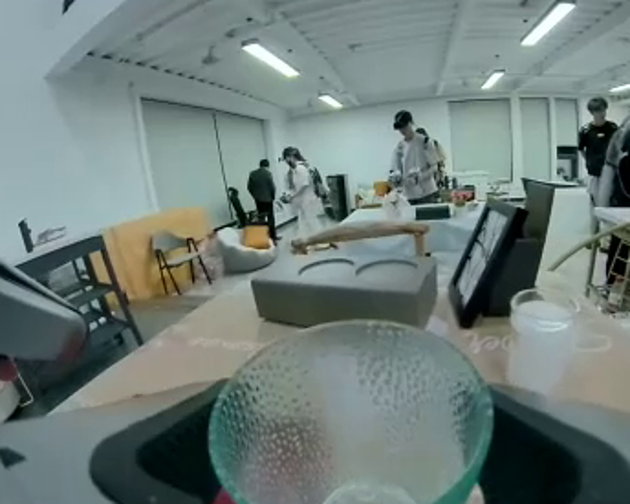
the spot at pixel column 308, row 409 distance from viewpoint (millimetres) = 103
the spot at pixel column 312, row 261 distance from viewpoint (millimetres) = 422
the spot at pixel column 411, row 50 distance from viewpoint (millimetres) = 3261
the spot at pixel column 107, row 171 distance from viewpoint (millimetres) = 2637
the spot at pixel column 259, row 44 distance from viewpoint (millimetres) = 2291
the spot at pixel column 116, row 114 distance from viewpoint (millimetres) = 2643
